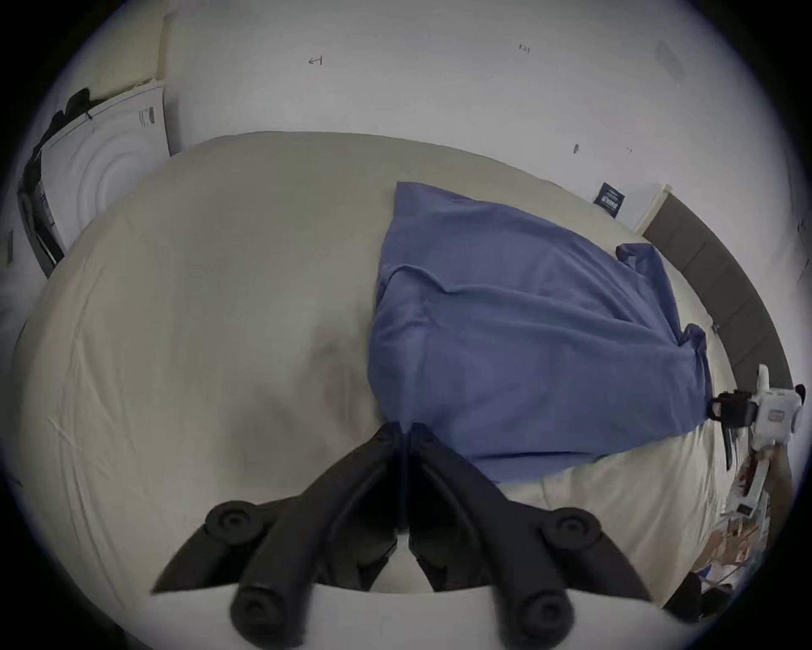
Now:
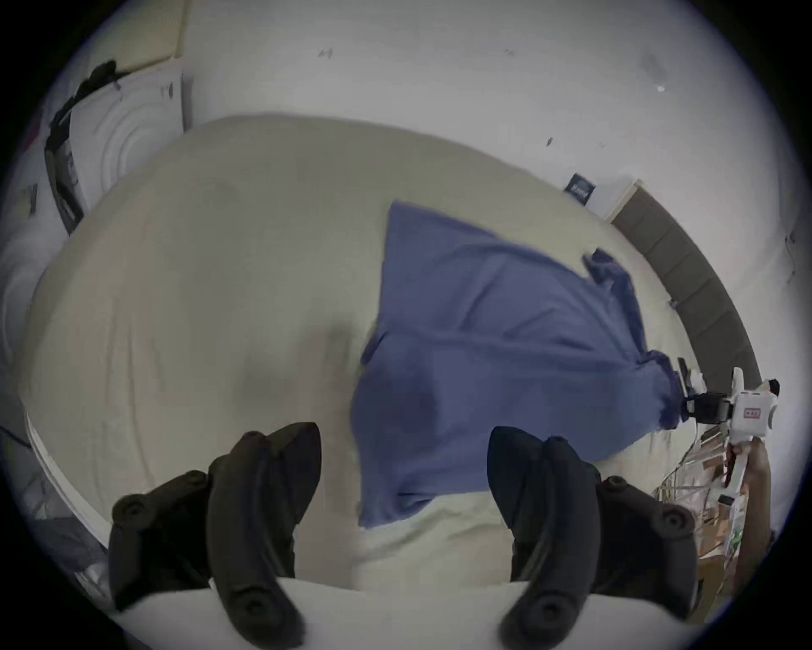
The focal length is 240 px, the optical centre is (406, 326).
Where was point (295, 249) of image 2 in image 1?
[225, 361]
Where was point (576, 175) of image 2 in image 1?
[605, 185]
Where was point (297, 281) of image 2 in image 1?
[225, 433]
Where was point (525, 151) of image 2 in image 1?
[549, 161]
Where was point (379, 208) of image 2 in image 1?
[374, 259]
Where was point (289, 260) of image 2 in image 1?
[214, 386]
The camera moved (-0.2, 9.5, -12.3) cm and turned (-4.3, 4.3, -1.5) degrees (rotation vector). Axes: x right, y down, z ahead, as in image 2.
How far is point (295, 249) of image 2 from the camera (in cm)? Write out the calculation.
Match in image 1: (225, 361)
Lens distortion: too large to triangulate
Depth ≈ 24.0 cm
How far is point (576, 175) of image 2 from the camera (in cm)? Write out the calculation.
Match in image 1: (605, 185)
Lens distortion: too large to triangulate
Depth ≈ 84.2 cm
